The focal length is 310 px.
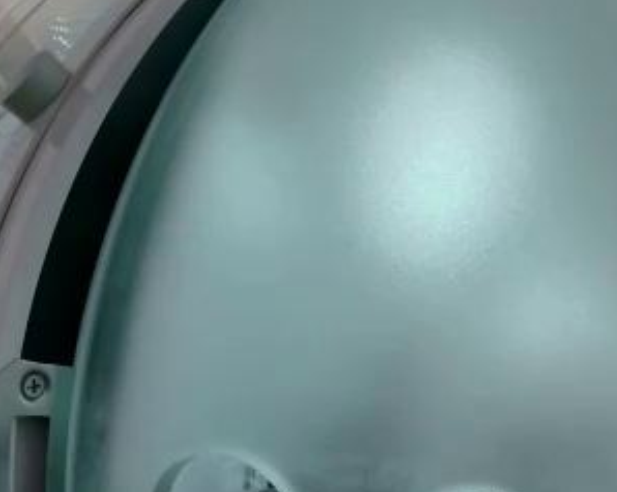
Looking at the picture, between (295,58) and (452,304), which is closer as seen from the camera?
(452,304)

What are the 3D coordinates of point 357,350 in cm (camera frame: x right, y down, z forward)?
(1.5, 3.3, 9.4)

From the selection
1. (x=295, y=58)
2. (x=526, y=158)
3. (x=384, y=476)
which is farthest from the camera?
(x=295, y=58)

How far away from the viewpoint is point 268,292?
10.7cm

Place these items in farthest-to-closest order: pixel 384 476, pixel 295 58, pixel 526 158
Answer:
pixel 295 58
pixel 526 158
pixel 384 476

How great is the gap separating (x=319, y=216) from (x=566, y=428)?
0.369 ft

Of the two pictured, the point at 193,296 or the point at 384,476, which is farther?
the point at 193,296

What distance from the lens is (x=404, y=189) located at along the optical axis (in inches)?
4.34

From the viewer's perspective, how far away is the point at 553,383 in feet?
0.251

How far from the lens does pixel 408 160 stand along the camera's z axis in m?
0.114

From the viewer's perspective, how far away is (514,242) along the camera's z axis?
0.096 metres

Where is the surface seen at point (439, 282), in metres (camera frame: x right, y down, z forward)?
(0.043, 0.010, 0.096)

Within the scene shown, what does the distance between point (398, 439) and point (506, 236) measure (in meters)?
0.078

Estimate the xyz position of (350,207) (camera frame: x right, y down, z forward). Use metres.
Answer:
(0.015, -0.014, 0.112)

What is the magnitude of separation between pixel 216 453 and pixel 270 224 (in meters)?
0.084

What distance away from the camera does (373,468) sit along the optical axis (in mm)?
79

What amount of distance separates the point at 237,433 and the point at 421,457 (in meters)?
0.063

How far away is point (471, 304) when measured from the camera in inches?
3.62

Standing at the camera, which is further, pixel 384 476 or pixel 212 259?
pixel 212 259

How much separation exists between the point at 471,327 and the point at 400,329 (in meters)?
0.023

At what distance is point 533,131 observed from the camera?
0.361 ft

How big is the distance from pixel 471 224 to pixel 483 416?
0.065 meters

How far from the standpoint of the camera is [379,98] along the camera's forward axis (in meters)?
0.127
